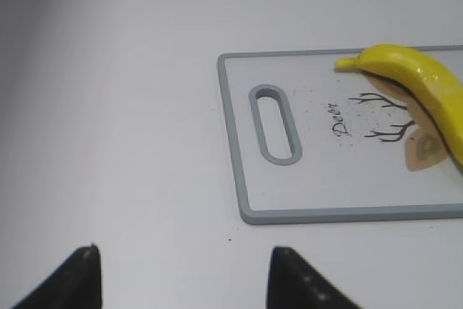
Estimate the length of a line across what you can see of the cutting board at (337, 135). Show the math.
Real span ≈ 20.5 cm
Edges: (229, 139), (437, 132)
Span in the image = sqrt((437 - 229)^2 + (139 - 132)^2) = 208 px
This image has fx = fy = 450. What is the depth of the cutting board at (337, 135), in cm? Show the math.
Depth = focal length * real span / span in the image = 450 * 20.5 / 208 = 44.4 cm
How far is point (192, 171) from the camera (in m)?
0.43
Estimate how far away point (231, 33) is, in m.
0.57
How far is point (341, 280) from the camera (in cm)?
35.8
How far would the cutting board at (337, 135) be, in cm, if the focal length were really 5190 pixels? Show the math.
Depth = focal length * real span / span in the image = 5190 * 20.5 / 208 = 511.5 cm
